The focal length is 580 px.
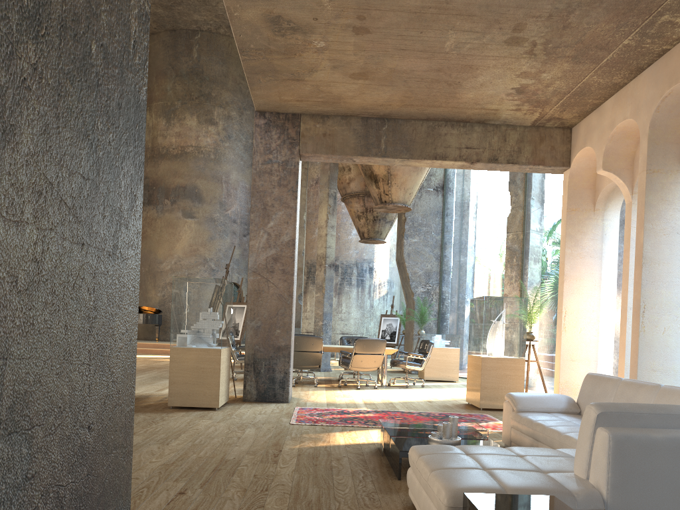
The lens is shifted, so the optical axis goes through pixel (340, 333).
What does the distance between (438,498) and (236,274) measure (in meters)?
20.0

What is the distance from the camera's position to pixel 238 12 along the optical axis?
532 cm

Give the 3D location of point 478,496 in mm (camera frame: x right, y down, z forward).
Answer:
(544, 638, 2292)

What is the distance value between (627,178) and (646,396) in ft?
12.7

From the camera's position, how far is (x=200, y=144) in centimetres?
2103

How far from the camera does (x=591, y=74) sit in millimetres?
6240

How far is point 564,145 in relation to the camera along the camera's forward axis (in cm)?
786

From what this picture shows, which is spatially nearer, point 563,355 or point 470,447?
point 470,447

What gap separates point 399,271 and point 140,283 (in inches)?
427

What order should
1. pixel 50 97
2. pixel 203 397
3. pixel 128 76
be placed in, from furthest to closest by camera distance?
pixel 203 397 > pixel 128 76 > pixel 50 97

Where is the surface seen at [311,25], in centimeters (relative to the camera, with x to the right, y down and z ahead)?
(-27, -290, 549)

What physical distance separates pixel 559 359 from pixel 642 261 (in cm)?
225

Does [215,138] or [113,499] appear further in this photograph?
[215,138]

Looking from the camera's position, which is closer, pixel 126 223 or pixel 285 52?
pixel 126 223

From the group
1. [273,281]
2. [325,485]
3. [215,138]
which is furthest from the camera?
[215,138]

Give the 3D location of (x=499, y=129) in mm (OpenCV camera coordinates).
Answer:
(2135, -2740, 7834)

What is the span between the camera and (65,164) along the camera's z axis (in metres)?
0.83

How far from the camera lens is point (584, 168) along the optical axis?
7865mm

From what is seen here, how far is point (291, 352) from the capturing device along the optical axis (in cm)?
778

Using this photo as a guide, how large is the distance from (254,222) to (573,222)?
431 cm

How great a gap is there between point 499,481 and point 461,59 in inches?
195

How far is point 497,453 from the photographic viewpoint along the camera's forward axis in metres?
3.14

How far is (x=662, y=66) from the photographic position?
578 centimetres
